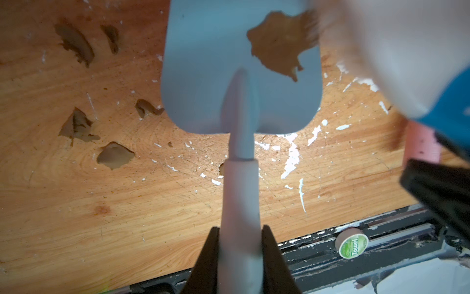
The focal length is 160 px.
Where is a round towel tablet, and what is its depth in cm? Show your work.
Position in the image: (353, 242)
Edge pixels: (339, 254), (362, 232)
Size in pixels = √((362 - 339)² + (254 - 232)²) = 32 px
True size ≈ 4.5 cm
Depth = focal length · true size / size in pixels = 160 · 4.5 / 32 = 22.5 cm
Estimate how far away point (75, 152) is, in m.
0.152
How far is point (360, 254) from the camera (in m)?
0.258
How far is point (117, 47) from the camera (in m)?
0.129
